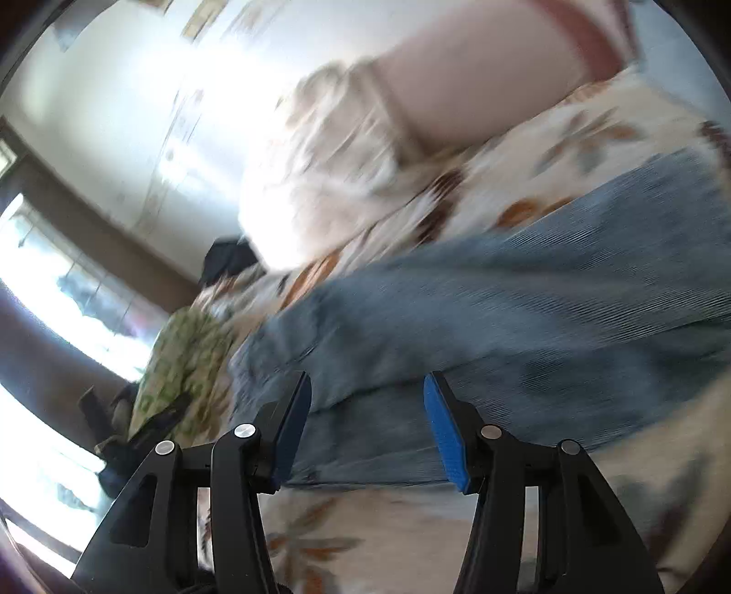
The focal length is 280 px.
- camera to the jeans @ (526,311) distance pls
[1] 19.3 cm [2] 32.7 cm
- [1]
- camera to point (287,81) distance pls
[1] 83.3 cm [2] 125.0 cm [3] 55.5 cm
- [3]
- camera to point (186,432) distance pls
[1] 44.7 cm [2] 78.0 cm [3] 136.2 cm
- [1]
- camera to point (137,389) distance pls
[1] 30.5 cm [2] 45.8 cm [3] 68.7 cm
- [2]
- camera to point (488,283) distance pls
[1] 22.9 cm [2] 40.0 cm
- [1]
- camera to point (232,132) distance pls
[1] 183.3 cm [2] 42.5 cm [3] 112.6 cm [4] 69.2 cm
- [4]
